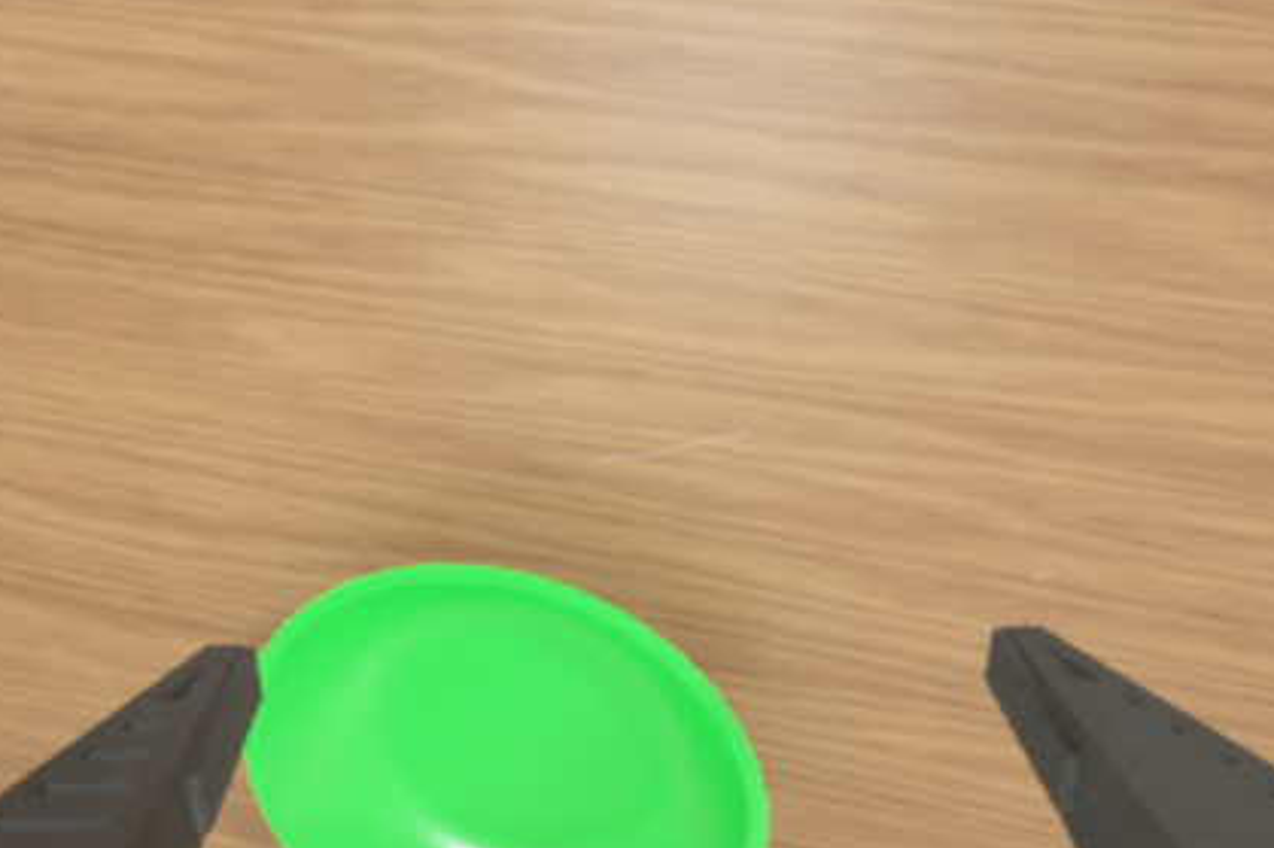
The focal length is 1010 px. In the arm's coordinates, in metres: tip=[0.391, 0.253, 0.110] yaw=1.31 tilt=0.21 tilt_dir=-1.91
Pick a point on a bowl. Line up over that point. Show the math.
Bowl: pixel (506, 776)
Spot straight below the gripper: (674, 444)
Error right in the picture ~ -0.031 m
Error up in the picture ~ -0.073 m
Picture right, in the arm's axes = (cos(yaw), sin(yaw)) = (cos(1.31), sin(1.31)) = (0.258, 0.966)
Picture up, in the arm's axes = (-sin(yaw), cos(yaw)) = (-0.966, 0.258)
Move = error right * picture right + error up * picture up = -0.031 * (0.258, 0.966) + (-0.073) * (-0.966, 0.258) = (0.063, -0.049) m
Goal = tip + move = (0.391, 0.253) + (0.063, -0.049) = (0.454, 0.204) m
Distance to move = sqrt(0.063**2 + (-0.049)**2) = 0.080 m
Already lined up (within 0.02 m)? 0.080 >= 0.02, so no
